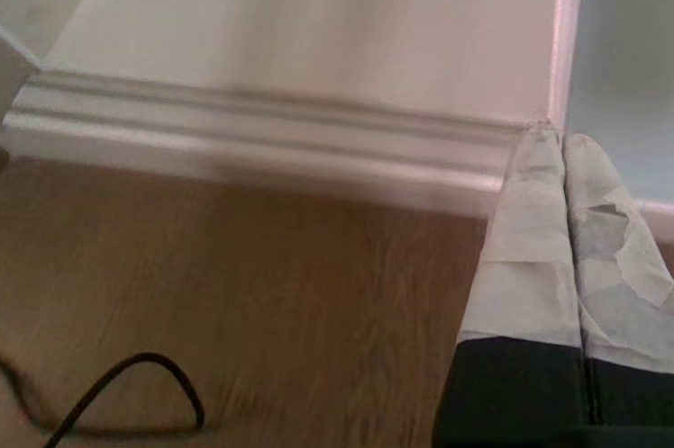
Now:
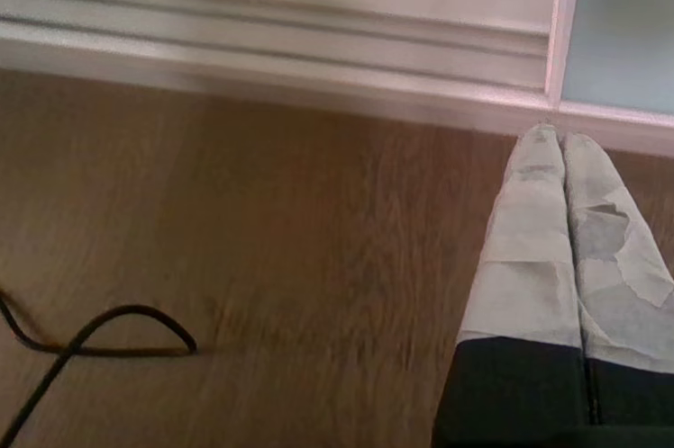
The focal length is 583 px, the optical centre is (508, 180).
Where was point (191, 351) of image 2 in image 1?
[198, 427]
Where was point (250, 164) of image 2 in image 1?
[266, 247]
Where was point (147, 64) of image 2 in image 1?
[177, 154]
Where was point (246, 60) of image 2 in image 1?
[269, 151]
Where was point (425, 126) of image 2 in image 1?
[432, 212]
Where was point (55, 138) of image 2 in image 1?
[84, 222]
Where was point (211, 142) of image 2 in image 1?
[230, 227]
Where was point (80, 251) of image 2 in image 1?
[97, 331]
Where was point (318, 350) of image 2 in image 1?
[322, 431]
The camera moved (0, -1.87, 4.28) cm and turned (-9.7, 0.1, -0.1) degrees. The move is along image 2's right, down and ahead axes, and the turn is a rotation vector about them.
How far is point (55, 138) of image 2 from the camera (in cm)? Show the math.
Match in image 1: (84, 222)
Lens distortion: too large to triangulate
Estimated depth ≈ 67.9 cm
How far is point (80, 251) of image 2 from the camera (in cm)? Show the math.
Match in image 1: (97, 331)
Lens distortion: too large to triangulate
Estimated depth ≈ 64.3 cm
